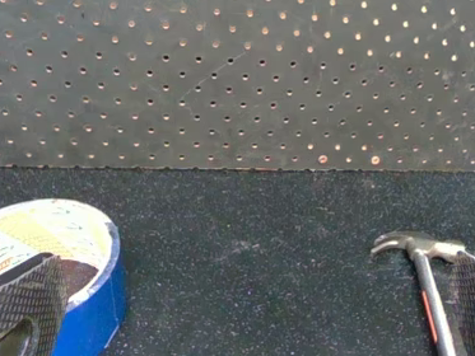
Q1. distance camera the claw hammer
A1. approx. 30.5 cm

